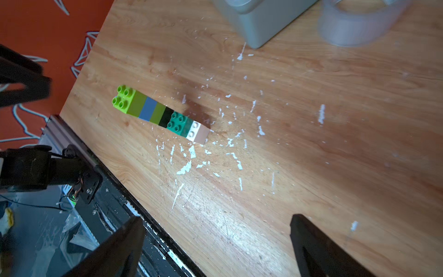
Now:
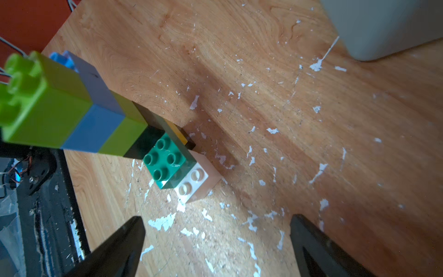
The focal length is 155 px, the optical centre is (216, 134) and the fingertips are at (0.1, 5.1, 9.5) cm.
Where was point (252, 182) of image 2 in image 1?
[225, 124]
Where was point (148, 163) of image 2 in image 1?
[170, 127]
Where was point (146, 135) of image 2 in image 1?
[166, 112]
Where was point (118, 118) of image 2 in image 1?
[155, 103]
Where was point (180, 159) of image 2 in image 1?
[184, 118]
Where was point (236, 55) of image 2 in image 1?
[199, 65]
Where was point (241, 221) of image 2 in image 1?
[225, 145]
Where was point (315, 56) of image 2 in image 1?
[238, 52]
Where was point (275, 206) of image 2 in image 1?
[238, 130]
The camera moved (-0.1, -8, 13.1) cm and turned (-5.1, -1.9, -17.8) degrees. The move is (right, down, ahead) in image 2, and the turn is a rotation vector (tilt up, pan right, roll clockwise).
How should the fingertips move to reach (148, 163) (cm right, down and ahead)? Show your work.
Same point in image 1: (170, 127)
Lens distortion: small
With the camera's turn undone = (170, 127) rotated by (5.1, 1.9, 17.8) degrees = (181, 100)
Disparity in y = 100 - 163 = -63 px
Pixels from centre = 100 - 134 = -34 px
Depth = (focal length * move down - pixels from centre * move ahead) / disparity = (155 * (-8) - (-34) * 13.1) / (-63) = (-1240 - (-445.4)) / (-63) = -794.6 / (-63) = 12.6 cm
Right of the camera: about -5.5 cm
Down from the camera: about 2.2 cm
From the fingertips = (right, down, depth) - fingertips = (-5.5, 2.2, 12.6) - (0.1, 5.1, 9.5) = (-5.6, -2.9, 3.1) cm
Between the fingers? no
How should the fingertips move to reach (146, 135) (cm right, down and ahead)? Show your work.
Same point in image 1: (166, 112)
Lens distortion: small
With the camera's turn undone = (166, 112) rotated by (5.1, 1.9, 17.8) degrees = (182, 84)
Disparity in y = 84 - 135 = -51 px
Pixels from centre = 84 - 134 = -50 px
Depth = (focal length * move down - pixels from centre * move ahead) / disparity = (155 * (-8) - (-50) * 13.1) / (-51) = (-1240 - (-655)) / (-51) = -585 / (-51) = 11.5 cm
Right of the camera = (x - centre x) * depth / focal length = (146 - 216) * 11.5 / 155 = -5.2 cm
Down from the camera = (y - centre y) * depth / focal length = (135 - 134) * 11.5 / 155 = 0.1 cm
From the fingertips = (right, down, depth) - fingertips = (-5.2, 0.1, 11.5) - (0.1, 5.1, 9.5) = (-5.3, -5.0, 2.0) cm
Between the fingers? no
